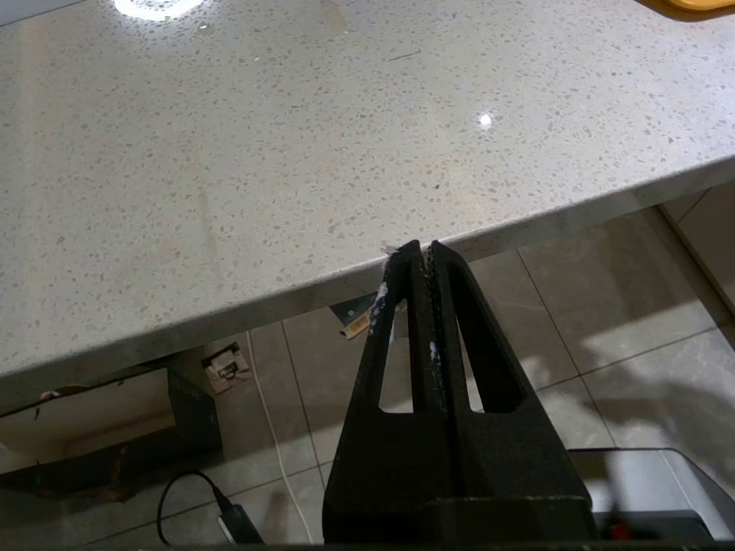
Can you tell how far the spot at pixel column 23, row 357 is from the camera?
26.2 centimetres
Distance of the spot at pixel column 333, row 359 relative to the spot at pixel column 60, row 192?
85.6 centimetres
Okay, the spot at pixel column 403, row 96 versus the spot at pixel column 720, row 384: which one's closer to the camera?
The spot at pixel column 403, row 96
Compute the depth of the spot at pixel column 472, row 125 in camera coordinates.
32.4 centimetres
